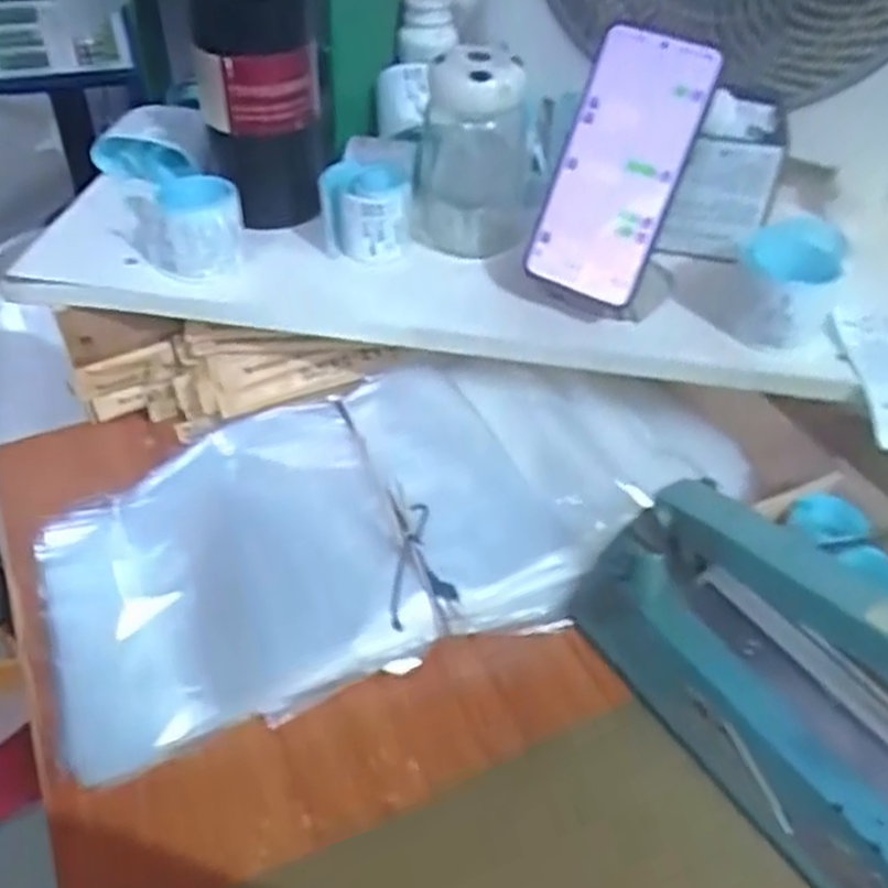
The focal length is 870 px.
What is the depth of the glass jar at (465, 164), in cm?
62.2
